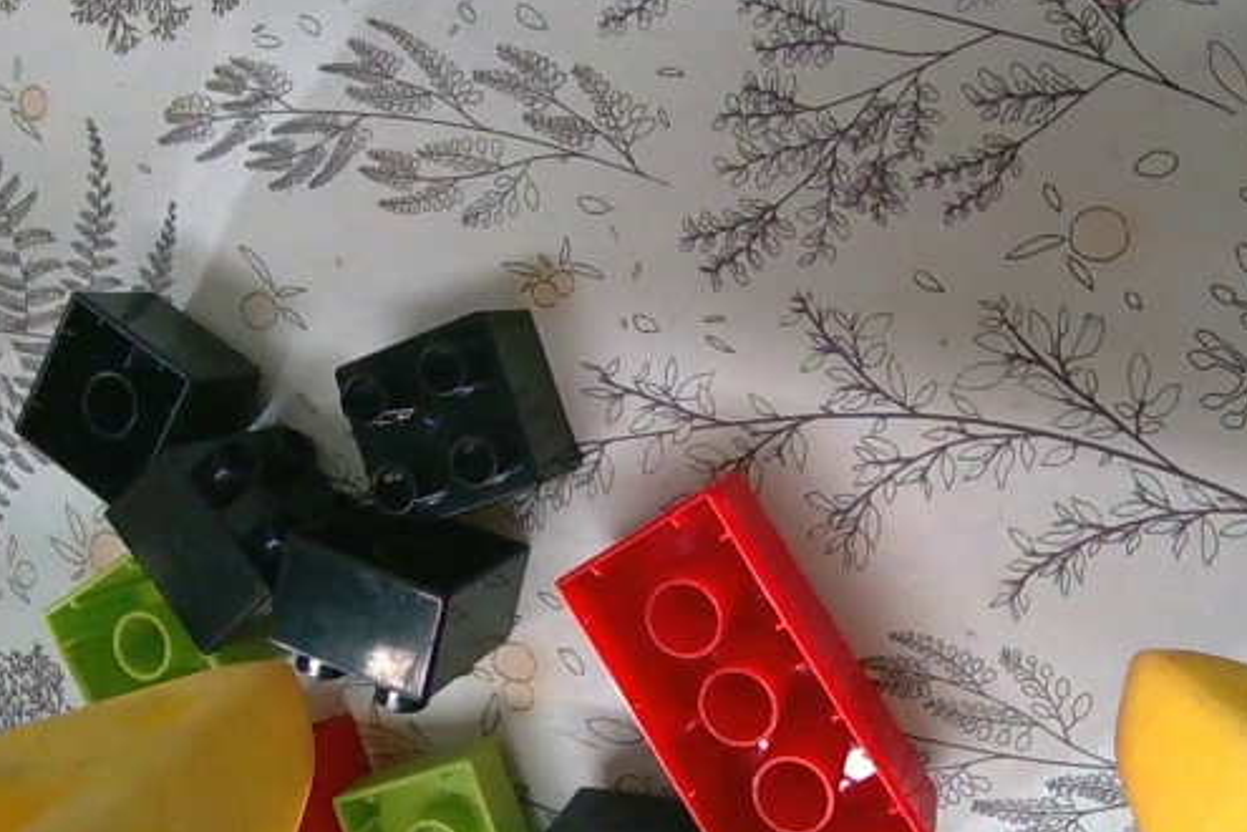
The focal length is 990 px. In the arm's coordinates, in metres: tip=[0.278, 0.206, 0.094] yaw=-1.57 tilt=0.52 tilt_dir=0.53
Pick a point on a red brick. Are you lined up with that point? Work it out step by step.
Red brick: pixel (746, 697)
Spot straight below the gripper: (839, 537)
Offset right in the picture ~ -0.013 m
Offset up in the picture ~ -0.022 m
Picture right, in the arm's axes = (cos(yaw), sin(yaw)) = (cos(-1.57), sin(-1.57)) = (0.001, -1.000)
Picture up, in the arm's axes = (-sin(yaw), cos(yaw)) = (1.000, 0.001)
Move = offset right * picture right + offset up * picture up = -0.013 * (0.001, -1.000) + (-0.022) * (1.000, 0.001) = (-0.022, 0.013) m
New position = tip + move = (0.278, 0.206) + (-0.022, 0.013) = (0.256, 0.219) m
Distance to move = sqrt((-0.022)**2 + 0.013**2) = 0.026 m
Lined up (within 0.02 m)? 0.026 >= 0.02, so no
